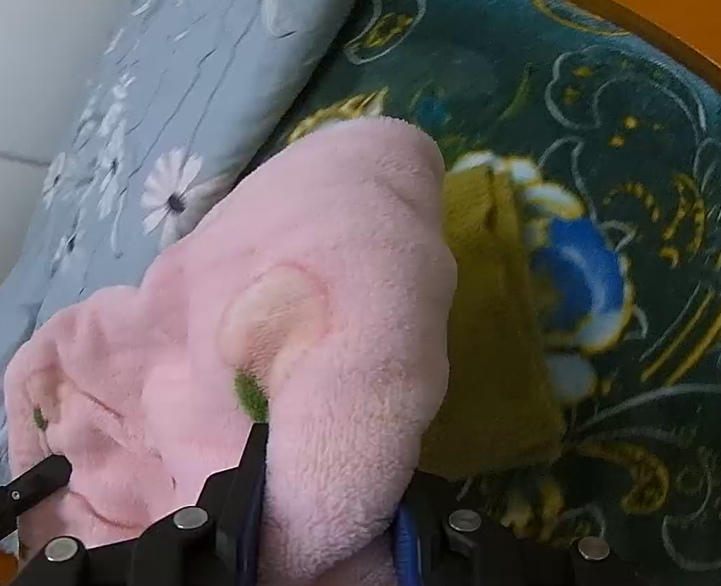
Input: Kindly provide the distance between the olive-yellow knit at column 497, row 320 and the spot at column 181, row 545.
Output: approx. 21.9cm
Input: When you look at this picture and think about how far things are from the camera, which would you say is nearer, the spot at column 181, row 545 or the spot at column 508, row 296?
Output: the spot at column 181, row 545
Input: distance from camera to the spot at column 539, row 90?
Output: approx. 27.8cm
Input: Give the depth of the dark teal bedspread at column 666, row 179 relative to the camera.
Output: approx. 22.3cm
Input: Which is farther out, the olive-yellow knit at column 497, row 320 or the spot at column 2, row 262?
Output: the spot at column 2, row 262
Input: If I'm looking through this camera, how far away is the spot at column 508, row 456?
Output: approx. 24.0cm
